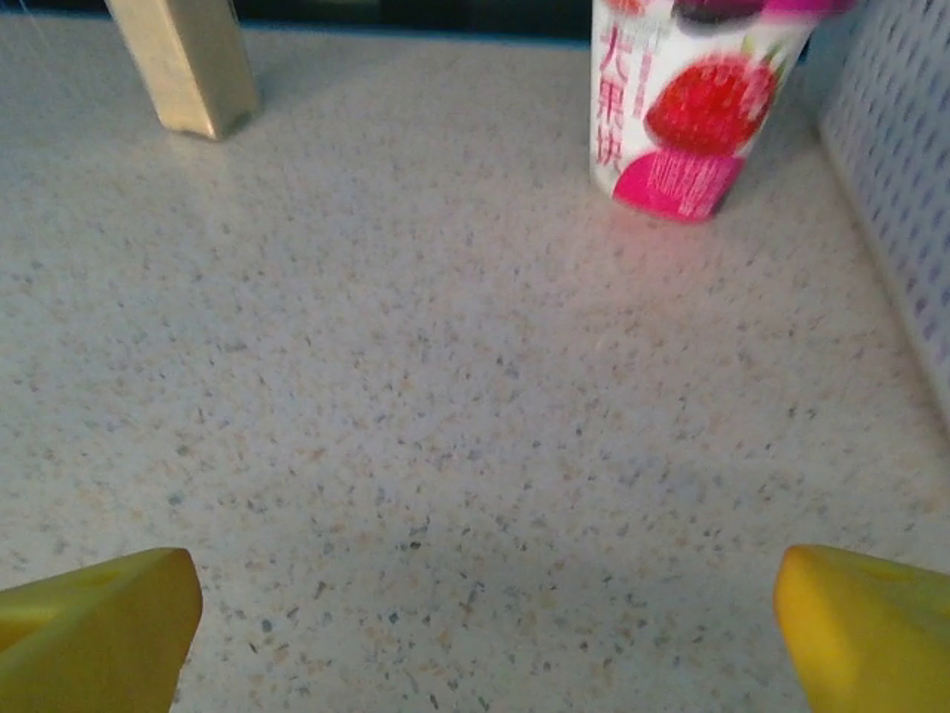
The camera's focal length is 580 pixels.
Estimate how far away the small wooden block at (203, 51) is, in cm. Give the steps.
Physical span ≈ 5.5 cm
Opposite edges: (142, 80), (241, 34)
Span in pixels = √((241 − 142)² + (80 − 34)²) = 109 px
Distance = focal length × physical span ÷ span in pixels = 580 × 5.5 ÷ 109 = 29.3 cm
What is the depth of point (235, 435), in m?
0.187
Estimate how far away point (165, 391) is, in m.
0.199
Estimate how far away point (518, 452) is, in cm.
18.3
